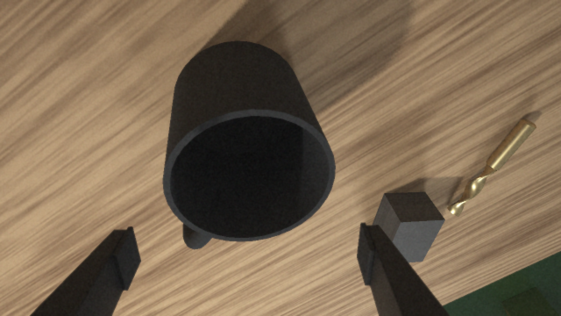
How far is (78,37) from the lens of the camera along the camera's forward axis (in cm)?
19.0

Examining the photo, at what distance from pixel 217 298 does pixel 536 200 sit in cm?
32.5

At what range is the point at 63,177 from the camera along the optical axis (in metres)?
0.241

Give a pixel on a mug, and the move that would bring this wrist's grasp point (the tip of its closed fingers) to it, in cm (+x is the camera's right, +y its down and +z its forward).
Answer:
(244, 154), offset (-1.4, -3.2, 12.1)

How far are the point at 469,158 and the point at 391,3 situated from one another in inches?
6.13

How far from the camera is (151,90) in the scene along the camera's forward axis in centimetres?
21.5

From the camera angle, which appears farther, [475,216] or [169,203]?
[475,216]

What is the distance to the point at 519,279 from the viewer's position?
238.4cm

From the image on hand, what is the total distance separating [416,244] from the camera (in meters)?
0.301

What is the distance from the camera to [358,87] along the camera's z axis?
238 millimetres

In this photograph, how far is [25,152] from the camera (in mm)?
225

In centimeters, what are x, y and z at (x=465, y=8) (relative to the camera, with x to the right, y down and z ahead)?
(11.2, -9.0, 21.8)

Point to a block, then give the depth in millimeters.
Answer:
(409,223), 282 millimeters

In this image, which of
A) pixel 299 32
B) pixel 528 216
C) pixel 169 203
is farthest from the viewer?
pixel 528 216

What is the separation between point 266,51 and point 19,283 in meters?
0.278

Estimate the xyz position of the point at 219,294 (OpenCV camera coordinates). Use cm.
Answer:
(-5.9, 13.3, 35.2)

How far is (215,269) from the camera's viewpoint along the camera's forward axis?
32.8 centimetres

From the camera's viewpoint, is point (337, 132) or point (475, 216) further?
point (475, 216)

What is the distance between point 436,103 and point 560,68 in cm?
9.2
